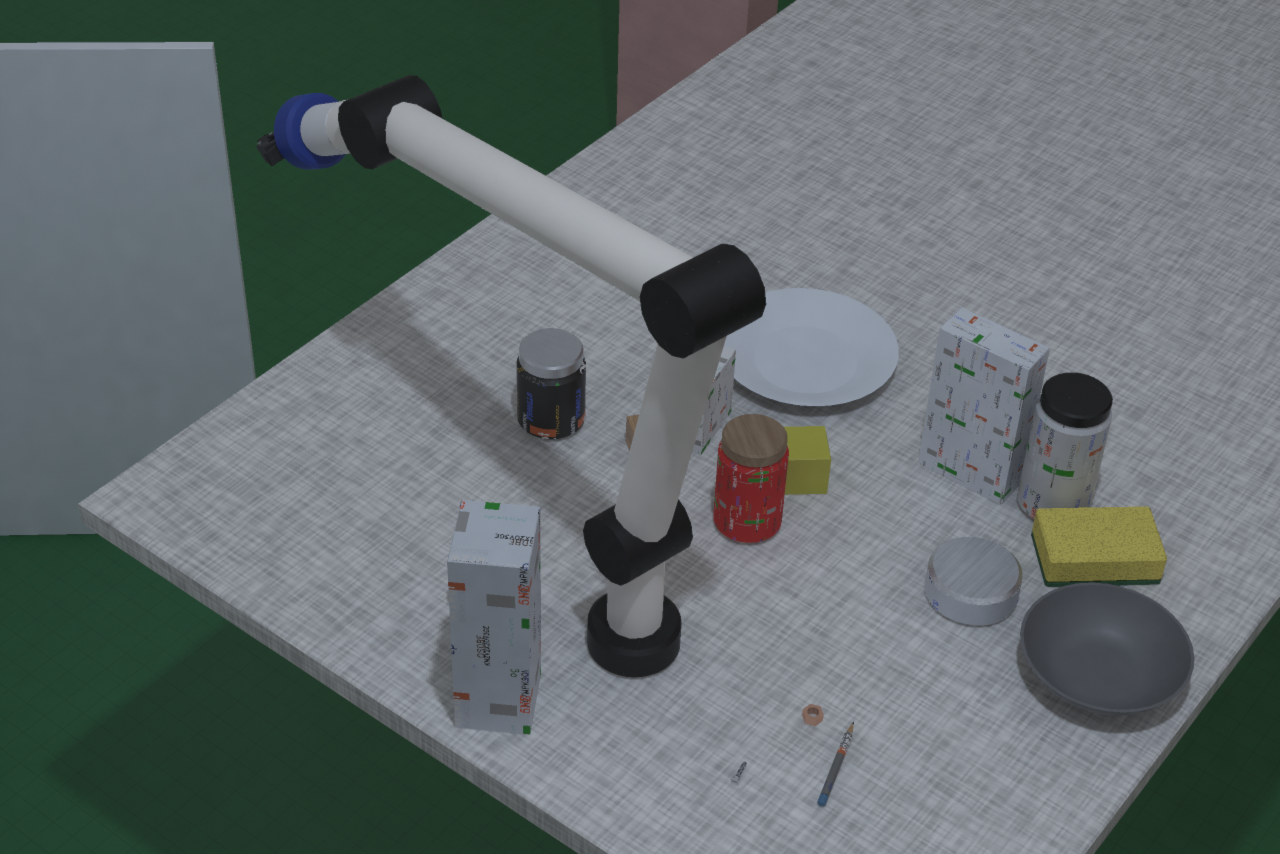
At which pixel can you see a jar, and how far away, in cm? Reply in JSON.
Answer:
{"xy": [751, 478], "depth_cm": 188.0}

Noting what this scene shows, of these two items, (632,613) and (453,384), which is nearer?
(632,613)

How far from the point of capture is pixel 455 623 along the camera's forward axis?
1682 mm

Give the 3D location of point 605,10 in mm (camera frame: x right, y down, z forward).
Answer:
(-66, -793, 3977)

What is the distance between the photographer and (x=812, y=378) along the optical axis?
2.113m

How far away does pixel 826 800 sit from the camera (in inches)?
67.64

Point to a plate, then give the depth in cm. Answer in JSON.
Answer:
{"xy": [814, 349], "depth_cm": 214.7}

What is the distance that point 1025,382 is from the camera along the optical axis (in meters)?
1.886

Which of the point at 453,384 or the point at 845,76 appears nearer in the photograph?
the point at 453,384

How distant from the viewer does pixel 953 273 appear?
225.4 cm

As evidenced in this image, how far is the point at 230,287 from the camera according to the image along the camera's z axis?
103.54 inches

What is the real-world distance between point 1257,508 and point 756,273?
0.726 metres

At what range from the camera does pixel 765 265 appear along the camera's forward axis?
2255 millimetres

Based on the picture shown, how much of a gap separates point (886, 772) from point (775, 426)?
33.5 centimetres

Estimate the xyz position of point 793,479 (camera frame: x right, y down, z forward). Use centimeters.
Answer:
(14.5, 5.0, 197.8)

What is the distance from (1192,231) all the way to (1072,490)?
0.524 m

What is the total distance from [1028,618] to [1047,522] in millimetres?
128

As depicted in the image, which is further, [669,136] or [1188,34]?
[1188,34]

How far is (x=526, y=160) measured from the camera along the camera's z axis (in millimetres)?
3606
